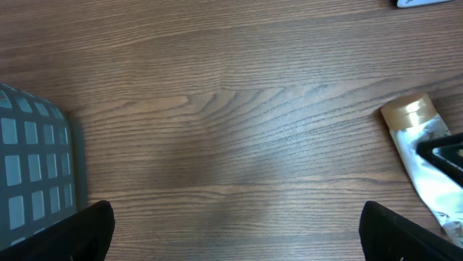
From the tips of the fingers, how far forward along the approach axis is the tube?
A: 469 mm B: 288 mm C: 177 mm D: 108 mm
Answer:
C
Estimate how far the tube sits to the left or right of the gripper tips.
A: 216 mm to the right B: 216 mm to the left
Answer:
A
